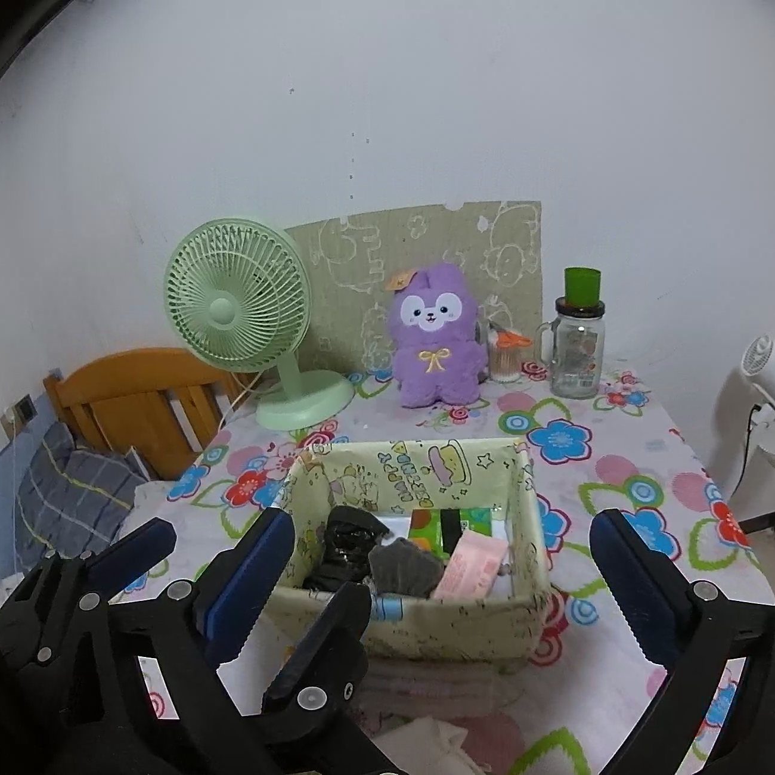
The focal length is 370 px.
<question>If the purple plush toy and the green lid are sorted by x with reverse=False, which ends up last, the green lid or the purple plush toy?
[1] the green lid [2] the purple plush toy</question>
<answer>1</answer>
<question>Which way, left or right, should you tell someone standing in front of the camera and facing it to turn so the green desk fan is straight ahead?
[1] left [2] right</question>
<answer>2</answer>
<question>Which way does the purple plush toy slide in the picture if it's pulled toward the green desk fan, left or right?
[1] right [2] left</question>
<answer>2</answer>
